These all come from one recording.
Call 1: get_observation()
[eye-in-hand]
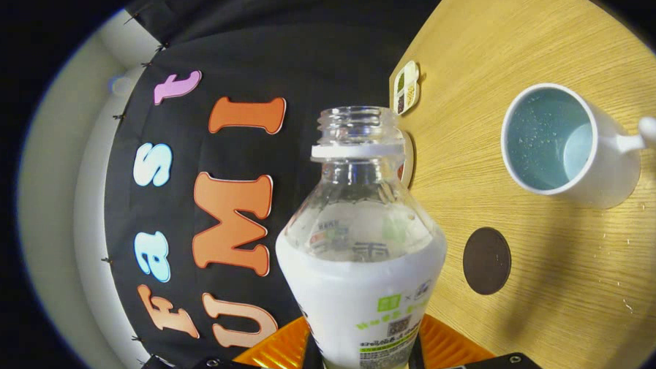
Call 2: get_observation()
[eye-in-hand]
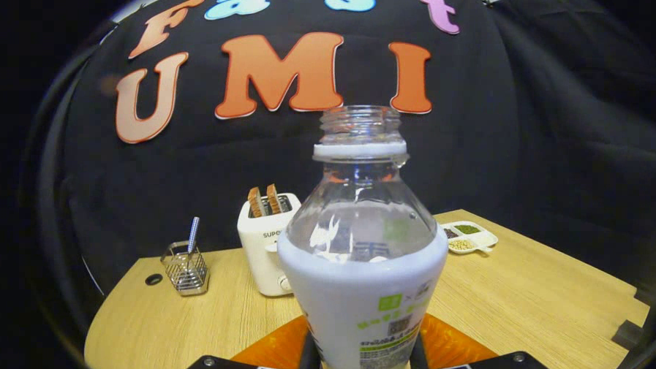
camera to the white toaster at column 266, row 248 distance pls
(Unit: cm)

35.0 centimetres

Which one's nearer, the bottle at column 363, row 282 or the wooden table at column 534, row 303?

the bottle

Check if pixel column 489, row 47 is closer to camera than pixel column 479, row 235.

no

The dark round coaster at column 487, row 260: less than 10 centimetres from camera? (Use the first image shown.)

no

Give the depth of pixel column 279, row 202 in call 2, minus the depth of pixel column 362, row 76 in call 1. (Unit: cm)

-37.2 centimetres

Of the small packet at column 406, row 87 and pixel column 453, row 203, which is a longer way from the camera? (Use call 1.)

the small packet at column 406, row 87

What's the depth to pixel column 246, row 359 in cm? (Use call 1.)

7.4 centimetres

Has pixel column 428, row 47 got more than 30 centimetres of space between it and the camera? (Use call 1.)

yes

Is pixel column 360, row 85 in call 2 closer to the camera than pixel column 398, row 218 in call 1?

no

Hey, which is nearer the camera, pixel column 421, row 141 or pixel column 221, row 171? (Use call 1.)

pixel column 421, row 141

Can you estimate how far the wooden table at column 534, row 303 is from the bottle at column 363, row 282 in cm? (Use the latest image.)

42.5 centimetres

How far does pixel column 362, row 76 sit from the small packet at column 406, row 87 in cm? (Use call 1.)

32.3 centimetres

